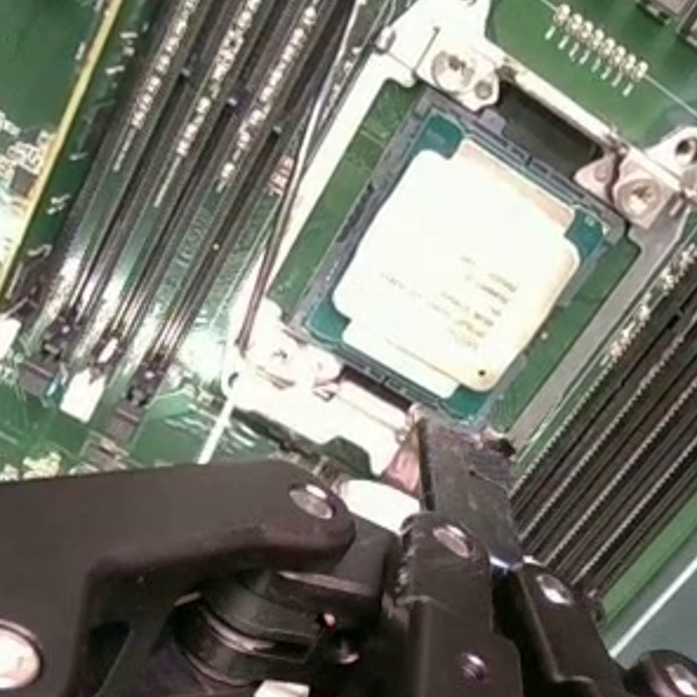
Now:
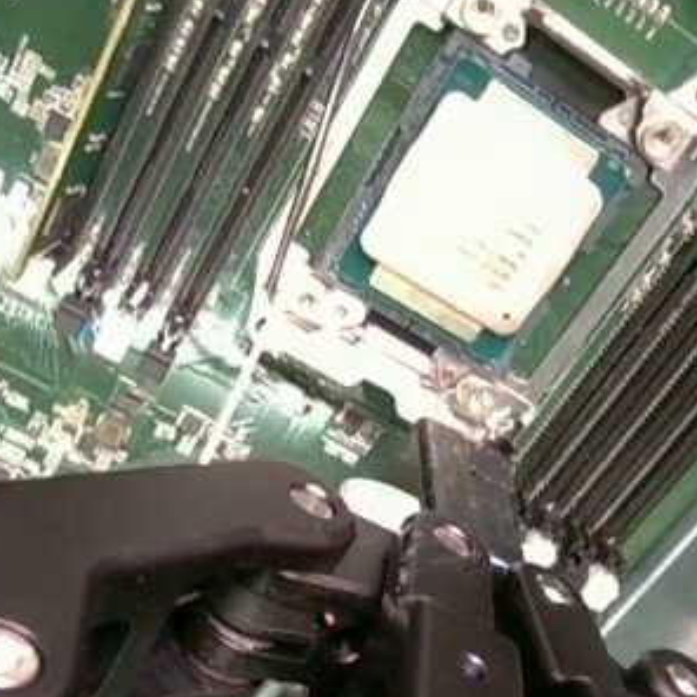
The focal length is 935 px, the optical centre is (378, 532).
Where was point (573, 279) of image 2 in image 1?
[551, 334]
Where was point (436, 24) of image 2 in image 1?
[407, 81]
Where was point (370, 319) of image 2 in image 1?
[344, 374]
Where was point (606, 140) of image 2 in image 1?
[582, 197]
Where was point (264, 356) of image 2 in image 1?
[237, 412]
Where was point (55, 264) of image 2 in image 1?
[21, 323]
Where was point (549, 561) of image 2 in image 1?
hidden
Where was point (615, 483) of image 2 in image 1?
[596, 536]
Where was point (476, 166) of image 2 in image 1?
[450, 223]
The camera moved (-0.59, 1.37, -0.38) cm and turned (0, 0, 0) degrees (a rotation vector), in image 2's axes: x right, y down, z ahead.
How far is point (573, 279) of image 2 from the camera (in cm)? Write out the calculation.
In image 1: (551, 334)
Lens distortion: small
With the camera's turn undone = (551, 334) rotated by (0, 0, 0) degrees = (551, 334)
Shift in y = 334 - 279 = 55 px
Pixels from centre = 334 - 532 = -198 px
Depth = (focal length * move down - pixels from centre * move ahead) / shift = (935 * 1.37 - (-198) * (-0.38)) / 55 = (1280.95 - 75.24) / 55 = 1205.71 / 55 = 21.9 cm
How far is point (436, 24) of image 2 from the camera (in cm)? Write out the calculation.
In image 1: (407, 81)
Lens distortion: small
With the camera's turn undone = (407, 81) rotated by (0, 0, 0) degrees = (407, 81)
Shift in y = 81 - 24 = 57 px
Pixels from centre = 81 - 532 = -451 px
Depth = (focal length * move down - pixels from centre * move ahead) / shift = (935 * 1.37 - (-451) * (-0.38)) / 57 = (1280.95 - 171.38) / 57 = 1109.57 / 57 = 19.5 cm
